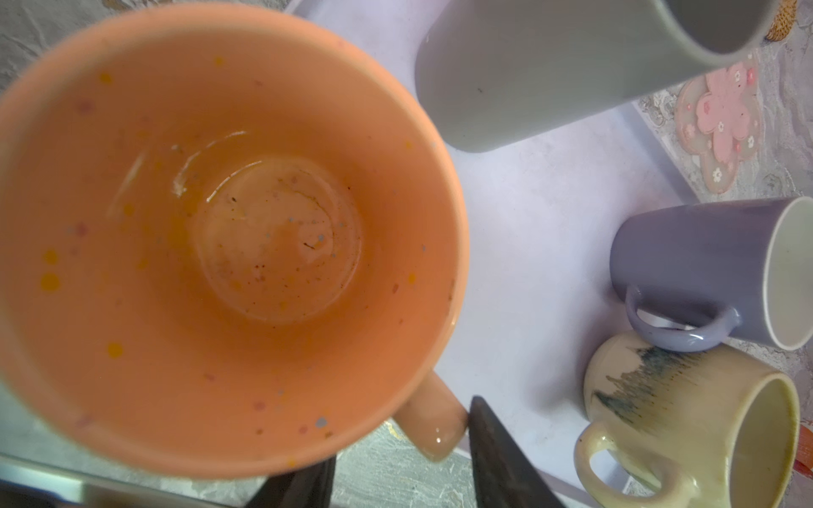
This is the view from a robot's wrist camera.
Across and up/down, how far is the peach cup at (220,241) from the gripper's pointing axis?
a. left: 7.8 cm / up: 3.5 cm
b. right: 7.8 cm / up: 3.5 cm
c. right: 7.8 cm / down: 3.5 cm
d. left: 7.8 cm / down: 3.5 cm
a
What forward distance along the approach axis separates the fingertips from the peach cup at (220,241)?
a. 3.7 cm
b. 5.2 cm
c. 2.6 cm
b
